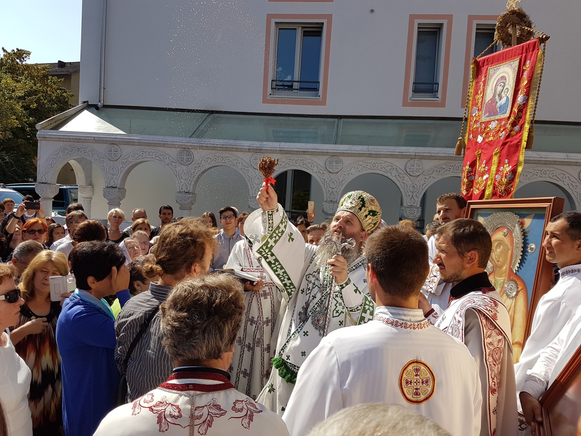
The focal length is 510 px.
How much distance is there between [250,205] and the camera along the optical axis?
406 inches

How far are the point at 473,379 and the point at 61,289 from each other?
2267 mm

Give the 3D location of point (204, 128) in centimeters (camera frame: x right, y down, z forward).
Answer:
(-200, -210, 1181)

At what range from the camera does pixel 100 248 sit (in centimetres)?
274

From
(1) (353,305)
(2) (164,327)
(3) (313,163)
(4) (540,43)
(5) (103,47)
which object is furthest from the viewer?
(5) (103,47)

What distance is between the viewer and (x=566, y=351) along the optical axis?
7.08 ft

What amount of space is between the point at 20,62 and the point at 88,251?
26606 millimetres

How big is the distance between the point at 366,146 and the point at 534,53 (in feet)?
17.9

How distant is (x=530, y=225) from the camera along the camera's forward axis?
3265 mm

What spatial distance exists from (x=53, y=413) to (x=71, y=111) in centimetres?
1115

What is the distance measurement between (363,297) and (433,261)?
452 millimetres

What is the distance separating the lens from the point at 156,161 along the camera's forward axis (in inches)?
433

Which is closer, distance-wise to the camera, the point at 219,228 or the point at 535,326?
the point at 535,326

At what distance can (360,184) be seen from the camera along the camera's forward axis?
13476 mm

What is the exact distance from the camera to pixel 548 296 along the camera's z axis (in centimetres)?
266

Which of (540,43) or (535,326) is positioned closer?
(535,326)

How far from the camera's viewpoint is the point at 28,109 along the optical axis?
78.9 ft

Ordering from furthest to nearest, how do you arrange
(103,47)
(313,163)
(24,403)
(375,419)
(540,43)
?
(103,47), (313,163), (540,43), (24,403), (375,419)

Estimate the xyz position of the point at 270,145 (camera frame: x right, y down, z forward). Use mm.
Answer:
(-413, -1510, 10602)

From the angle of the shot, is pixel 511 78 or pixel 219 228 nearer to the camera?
pixel 511 78

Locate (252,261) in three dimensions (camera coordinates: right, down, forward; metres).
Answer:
(-0.36, 0.41, 4.81)

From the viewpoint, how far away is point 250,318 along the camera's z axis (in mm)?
3998

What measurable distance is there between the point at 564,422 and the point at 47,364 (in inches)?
105
